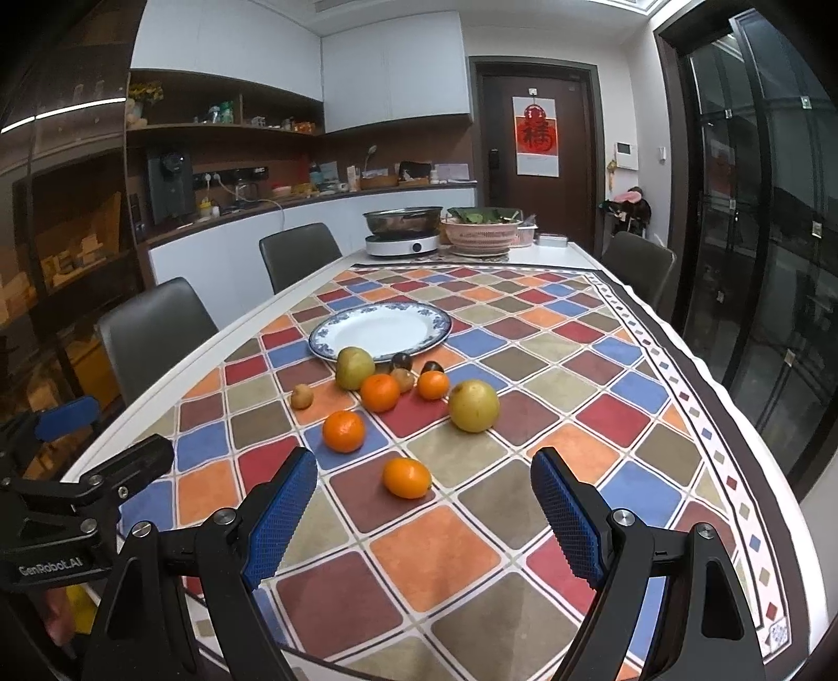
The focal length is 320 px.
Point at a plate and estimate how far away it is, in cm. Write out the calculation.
Pixel: (385, 329)
Opposite edges: (308, 341), (451, 323)
Apparent size = sqrt((451 - 308)^2 + (341 - 323)^2) = 144 px
True size ≈ 21.8 cm
Distance from the camera = focal length * true size / apparent size = 320 * 21.8 / 144 = 48.4 cm
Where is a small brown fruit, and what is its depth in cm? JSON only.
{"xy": [301, 396], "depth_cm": 33.5}
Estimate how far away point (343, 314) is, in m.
0.552
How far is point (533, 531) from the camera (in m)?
0.199
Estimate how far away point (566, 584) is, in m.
0.158
